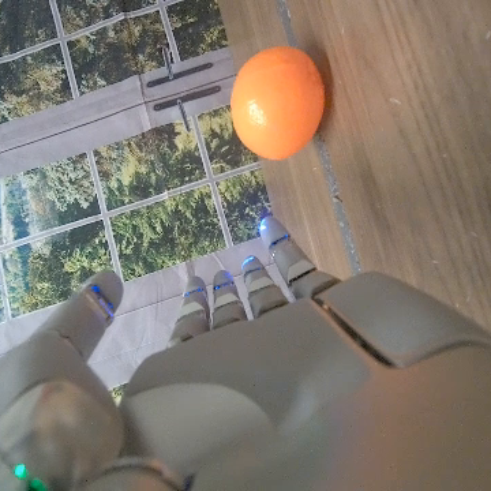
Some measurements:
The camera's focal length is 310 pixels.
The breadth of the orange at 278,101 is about 7 centimeters.
